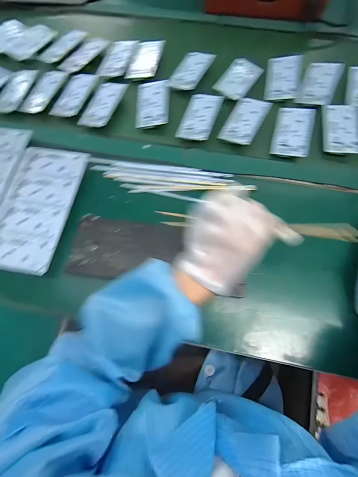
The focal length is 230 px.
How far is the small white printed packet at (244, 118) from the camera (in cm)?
45.5
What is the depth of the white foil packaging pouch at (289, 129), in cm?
43.8
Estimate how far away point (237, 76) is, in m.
0.488
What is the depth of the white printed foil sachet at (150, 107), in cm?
47.9
